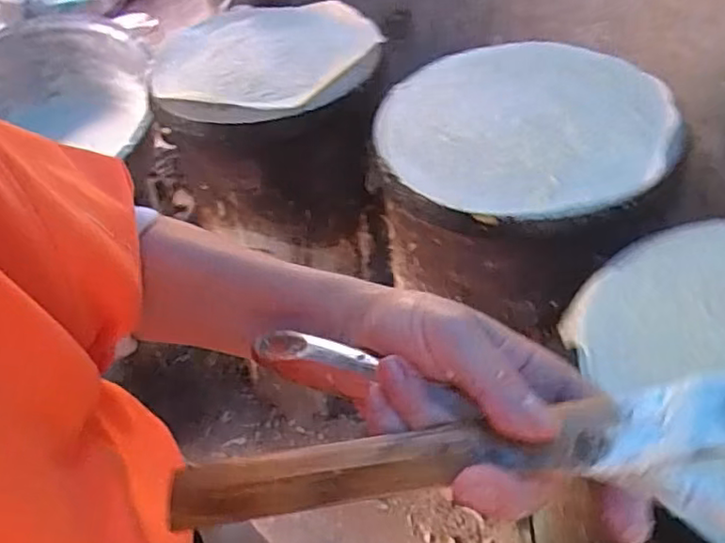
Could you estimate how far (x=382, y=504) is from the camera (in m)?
1.337

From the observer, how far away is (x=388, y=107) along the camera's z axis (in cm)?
87.4

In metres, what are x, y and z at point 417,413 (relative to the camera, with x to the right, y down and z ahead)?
(0.021, 0.054, 0.233)

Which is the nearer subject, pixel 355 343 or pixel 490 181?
pixel 355 343

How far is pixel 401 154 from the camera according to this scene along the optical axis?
0.804 metres

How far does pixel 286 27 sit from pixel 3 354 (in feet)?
3.272

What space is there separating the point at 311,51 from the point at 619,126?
0.501 m

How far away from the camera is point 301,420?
1.482 meters

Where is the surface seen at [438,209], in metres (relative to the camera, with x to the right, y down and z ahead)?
(0.089, -0.072, 0.740)

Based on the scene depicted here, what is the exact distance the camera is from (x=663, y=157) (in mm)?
730

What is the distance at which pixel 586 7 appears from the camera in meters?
1.306

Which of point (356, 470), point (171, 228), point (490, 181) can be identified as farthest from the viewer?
point (490, 181)

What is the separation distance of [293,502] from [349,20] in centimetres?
97.1

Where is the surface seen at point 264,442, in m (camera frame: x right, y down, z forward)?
(-0.238, 0.416, 1.482)

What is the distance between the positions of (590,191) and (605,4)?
754 millimetres

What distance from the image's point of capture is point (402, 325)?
255mm

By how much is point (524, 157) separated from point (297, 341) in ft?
1.833

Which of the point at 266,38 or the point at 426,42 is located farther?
the point at 426,42

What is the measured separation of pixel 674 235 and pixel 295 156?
1.702 ft

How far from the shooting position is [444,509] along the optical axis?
1.309 m

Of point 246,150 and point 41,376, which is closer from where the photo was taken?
point 41,376

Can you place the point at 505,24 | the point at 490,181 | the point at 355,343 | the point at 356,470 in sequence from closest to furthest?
1. the point at 356,470
2. the point at 355,343
3. the point at 490,181
4. the point at 505,24

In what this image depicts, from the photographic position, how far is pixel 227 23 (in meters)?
1.115
